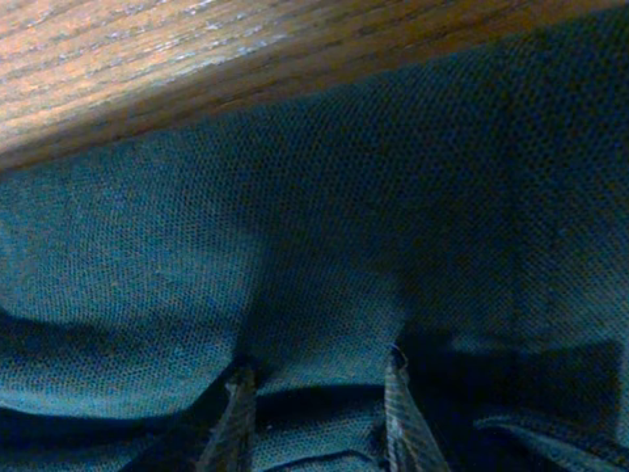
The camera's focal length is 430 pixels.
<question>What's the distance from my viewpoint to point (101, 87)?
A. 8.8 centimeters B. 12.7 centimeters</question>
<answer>A</answer>
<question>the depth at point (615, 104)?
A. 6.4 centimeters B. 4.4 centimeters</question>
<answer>A</answer>
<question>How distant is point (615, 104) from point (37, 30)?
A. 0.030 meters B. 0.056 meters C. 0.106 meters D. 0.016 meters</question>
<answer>C</answer>
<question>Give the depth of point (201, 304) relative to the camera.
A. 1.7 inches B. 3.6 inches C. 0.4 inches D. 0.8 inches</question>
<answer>B</answer>
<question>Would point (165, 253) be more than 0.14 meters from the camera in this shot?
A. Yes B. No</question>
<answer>B</answer>
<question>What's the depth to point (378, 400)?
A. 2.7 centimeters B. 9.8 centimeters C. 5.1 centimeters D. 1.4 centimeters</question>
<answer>B</answer>
